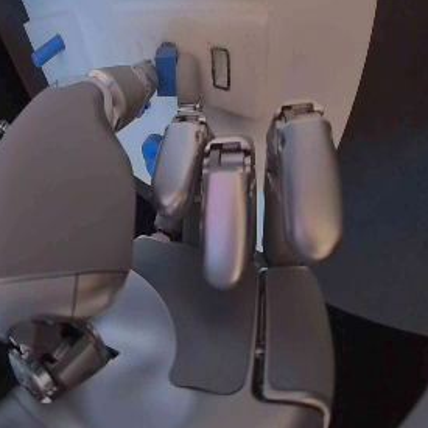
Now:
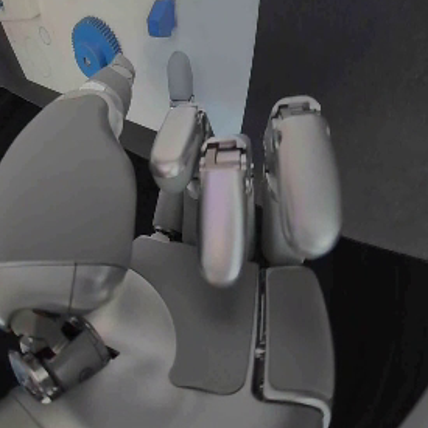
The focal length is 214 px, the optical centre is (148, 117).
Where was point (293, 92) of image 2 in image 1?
hidden
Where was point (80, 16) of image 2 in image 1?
[149, 130]
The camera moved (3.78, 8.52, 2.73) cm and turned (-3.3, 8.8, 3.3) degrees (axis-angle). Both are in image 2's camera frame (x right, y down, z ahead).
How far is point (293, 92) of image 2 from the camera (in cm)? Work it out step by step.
Same point in image 1: hidden, so can't triangulate
Depth by eye ≈ 14.8 cm
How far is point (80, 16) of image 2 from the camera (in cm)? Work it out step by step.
Same point in image 1: (149, 130)
Lens distortion: too large to triangulate
Depth by eye ≈ 21.3 cm
